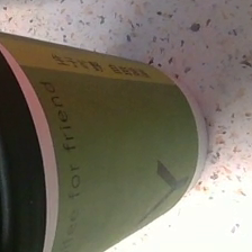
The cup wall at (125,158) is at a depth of 12.2 centimetres.
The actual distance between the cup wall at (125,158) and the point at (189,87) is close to 6.6 centimetres.
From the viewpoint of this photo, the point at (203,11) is 17.3 centimetres away.
